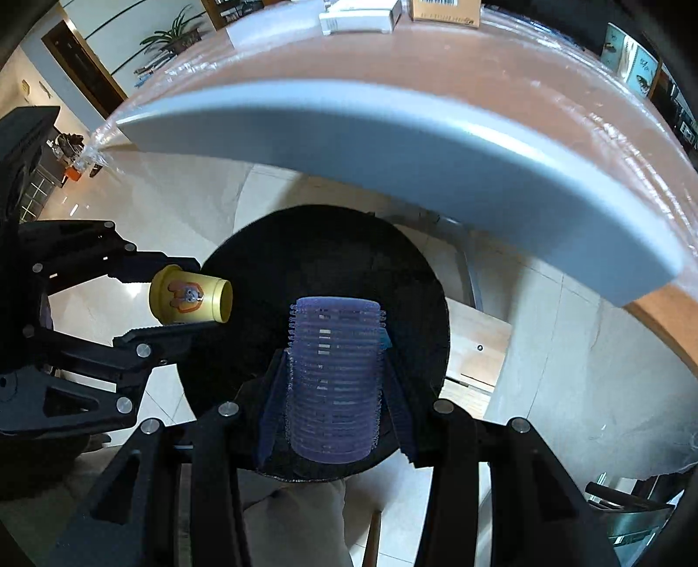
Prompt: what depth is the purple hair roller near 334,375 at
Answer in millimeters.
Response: 99 millimeters.

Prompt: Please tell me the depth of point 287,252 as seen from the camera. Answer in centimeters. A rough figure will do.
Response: 21 centimeters.

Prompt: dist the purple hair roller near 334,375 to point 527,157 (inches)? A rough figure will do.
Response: 4 inches.

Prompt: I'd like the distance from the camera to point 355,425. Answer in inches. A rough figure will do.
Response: 4 inches.

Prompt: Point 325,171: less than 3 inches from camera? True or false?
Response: False.

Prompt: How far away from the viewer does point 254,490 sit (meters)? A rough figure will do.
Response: 0.28 meters.

